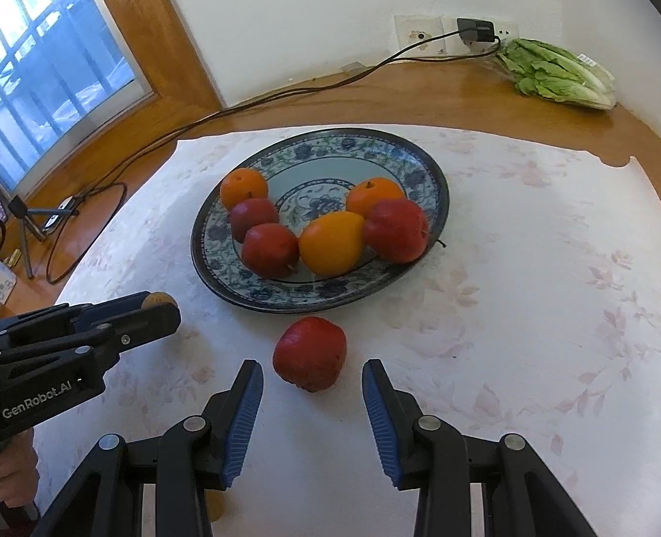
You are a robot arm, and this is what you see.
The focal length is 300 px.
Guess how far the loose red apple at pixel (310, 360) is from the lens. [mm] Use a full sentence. In camera coordinates, the loose red apple at pixel (310, 360) has a depth of 116 mm.
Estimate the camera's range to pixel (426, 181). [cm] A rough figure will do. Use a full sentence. Pixel (426, 181) appears at a camera distance of 18 cm.
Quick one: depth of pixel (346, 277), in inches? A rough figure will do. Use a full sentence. The depth of pixel (346, 277) is 6 in.
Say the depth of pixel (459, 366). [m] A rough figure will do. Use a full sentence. The distance from the camera to pixel (459, 366) is 0.12 m.
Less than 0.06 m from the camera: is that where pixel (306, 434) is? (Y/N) N.
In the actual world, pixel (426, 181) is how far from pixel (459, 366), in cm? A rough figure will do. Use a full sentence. Pixel (426, 181) and pixel (459, 366) sit about 12 cm from each other.
